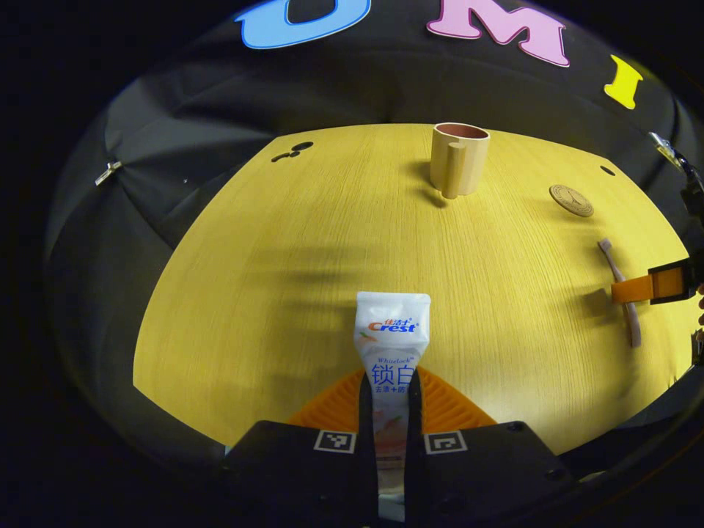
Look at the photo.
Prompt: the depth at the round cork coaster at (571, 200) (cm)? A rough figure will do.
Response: About 26 cm.

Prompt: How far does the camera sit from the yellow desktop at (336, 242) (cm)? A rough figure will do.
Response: Its depth is about 28 cm.

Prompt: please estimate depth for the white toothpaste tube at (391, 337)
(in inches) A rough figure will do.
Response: Close to 5 in.

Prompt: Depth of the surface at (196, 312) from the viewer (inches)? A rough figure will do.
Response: Its depth is about 10 in.

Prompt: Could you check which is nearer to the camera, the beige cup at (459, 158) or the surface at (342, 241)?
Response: the beige cup at (459, 158)

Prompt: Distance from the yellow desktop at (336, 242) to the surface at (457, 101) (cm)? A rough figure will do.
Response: Approximately 50 cm.

